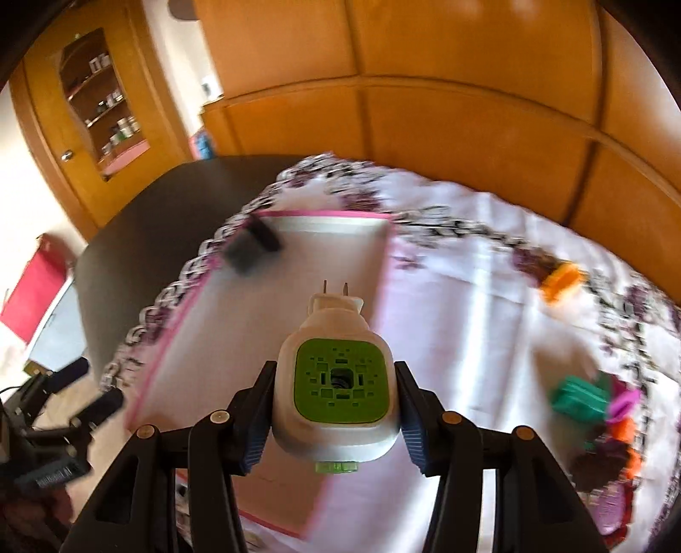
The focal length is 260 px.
For this image, determine the depth of point x=421, y=200. Use mm. Answer: 324
For this image, determine the depth of point x=419, y=332. Use mm. Answer: 216
For this image, determine the depth of point x=559, y=263. Use mm. Answer: 232
For this image, determine the depth of point x=207, y=459. Use mm. Answer: 56
